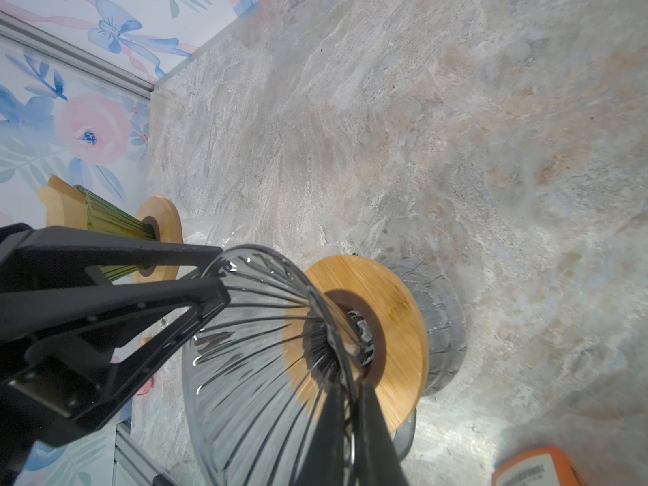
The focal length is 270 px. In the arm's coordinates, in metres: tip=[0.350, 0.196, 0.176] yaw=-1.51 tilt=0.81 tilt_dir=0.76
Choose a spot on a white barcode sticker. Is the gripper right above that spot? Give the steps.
White barcode sticker: pixel (523, 472)
Going straight down, the gripper lands at: (407, 359)
Error right in the picture ≈ 0.043 m
Error up in the picture ≈ -0.078 m
Picture right, in the arm's axes = (cos(yaw), sin(yaw)) = (cos(-1.51), sin(-1.51)) = (0.061, -0.998)
Picture up, in the arm's axes = (-sin(yaw), cos(yaw)) = (0.998, 0.061)
Move = error right × picture right + error up × picture up = 0.043 × (0.061, -0.998) + (-0.078) × (0.998, 0.061) = (-0.075, -0.048) m
Target = tip + move = (0.350, 0.196) + (-0.075, -0.048) = (0.275, 0.148) m
Distance to move = √((-0.075)² + (-0.048)²) = 0.089 m
Lined up (within 0.02 m)? 0.089 ≥ 0.02, so no
